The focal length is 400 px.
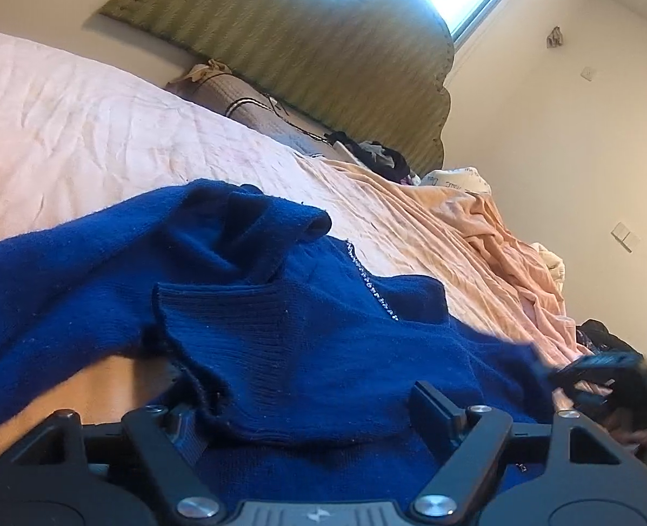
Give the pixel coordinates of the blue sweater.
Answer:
(300, 363)

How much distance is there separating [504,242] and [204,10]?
45.31 inches

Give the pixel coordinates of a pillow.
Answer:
[236,98]

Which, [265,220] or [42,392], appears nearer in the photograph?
[42,392]

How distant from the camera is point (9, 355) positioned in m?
0.088

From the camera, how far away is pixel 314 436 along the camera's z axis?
0.149m

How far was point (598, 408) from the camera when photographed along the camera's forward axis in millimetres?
329

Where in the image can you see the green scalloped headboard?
(312, 44)

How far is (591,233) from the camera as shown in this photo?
1.993 metres

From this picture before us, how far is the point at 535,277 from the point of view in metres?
0.994

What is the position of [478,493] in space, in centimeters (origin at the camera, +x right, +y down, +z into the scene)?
(2.9, 4.1, 6.1)

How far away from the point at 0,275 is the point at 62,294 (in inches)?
0.95

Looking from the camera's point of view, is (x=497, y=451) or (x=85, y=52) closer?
(x=497, y=451)

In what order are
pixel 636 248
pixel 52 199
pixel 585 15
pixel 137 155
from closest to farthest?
1. pixel 52 199
2. pixel 137 155
3. pixel 636 248
4. pixel 585 15

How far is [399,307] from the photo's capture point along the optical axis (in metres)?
0.355

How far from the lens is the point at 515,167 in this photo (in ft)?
7.586

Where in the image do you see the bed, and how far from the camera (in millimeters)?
[25, 110], 209 millimeters

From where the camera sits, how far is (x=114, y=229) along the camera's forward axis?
15.2cm

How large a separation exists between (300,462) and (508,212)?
2476 millimetres

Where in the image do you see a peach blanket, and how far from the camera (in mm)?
[495, 233], 978 mm

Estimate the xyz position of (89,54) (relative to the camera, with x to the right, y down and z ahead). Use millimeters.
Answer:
(-711, -660, 982)

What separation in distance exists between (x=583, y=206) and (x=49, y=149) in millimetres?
2522
